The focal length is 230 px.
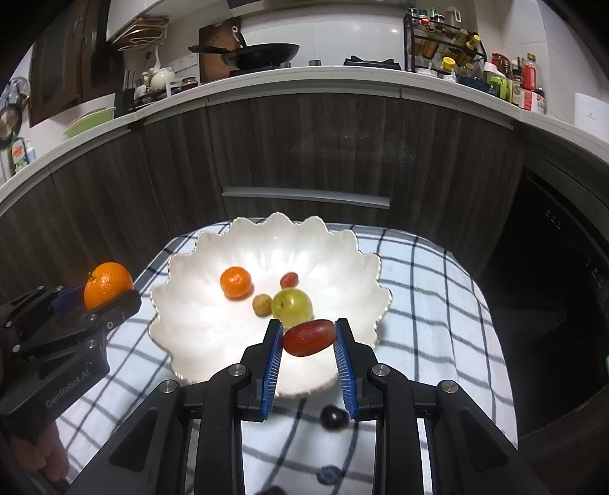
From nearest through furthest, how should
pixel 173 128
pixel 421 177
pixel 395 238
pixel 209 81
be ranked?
1. pixel 395 238
2. pixel 421 177
3. pixel 173 128
4. pixel 209 81

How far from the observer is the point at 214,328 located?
0.28 metres

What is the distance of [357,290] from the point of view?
0.29 meters

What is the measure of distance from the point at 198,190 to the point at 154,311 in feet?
2.14

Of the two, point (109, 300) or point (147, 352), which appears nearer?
point (109, 300)

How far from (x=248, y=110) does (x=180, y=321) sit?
62.0 centimetres

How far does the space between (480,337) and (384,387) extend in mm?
277

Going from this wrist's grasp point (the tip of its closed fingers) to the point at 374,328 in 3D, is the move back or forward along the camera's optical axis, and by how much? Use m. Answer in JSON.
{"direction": "forward", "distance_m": 0.087}

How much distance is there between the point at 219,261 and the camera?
34.3 centimetres

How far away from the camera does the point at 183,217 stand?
3.032 ft

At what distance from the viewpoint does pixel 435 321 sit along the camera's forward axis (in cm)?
27.1

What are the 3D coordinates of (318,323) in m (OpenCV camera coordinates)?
(0.005, 0.030, 0.114)

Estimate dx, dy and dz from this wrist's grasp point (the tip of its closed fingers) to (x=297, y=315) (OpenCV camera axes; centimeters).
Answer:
(-1.3, 2.0, 12.4)

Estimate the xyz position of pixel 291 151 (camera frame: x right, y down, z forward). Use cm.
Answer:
(-5.0, -33.4, 64.5)

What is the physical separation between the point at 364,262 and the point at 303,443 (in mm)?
225

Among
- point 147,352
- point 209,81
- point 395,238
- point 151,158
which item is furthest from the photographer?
point 209,81

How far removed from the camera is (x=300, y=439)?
182 mm

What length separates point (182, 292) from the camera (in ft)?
0.94

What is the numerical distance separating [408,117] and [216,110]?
57.4cm

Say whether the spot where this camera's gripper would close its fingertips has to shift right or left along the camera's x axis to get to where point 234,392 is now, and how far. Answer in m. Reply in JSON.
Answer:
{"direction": "left", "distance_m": 0.025}

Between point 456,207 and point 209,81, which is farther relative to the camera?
point 209,81

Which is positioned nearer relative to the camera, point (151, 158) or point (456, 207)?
point (456, 207)

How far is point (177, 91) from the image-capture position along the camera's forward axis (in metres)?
0.91

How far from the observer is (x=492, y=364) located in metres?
0.20

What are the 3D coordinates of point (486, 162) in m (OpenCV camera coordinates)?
(0.514, -0.293, 0.486)

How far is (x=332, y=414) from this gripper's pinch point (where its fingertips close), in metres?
0.12

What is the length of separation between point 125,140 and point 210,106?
40.4cm
